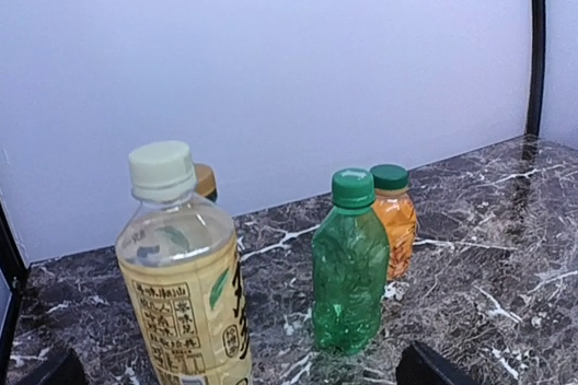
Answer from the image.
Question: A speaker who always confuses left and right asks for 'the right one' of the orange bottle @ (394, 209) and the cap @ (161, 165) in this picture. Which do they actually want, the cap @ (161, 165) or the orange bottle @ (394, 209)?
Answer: The cap.

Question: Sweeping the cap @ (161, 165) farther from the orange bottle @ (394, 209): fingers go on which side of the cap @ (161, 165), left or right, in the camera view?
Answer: Right.

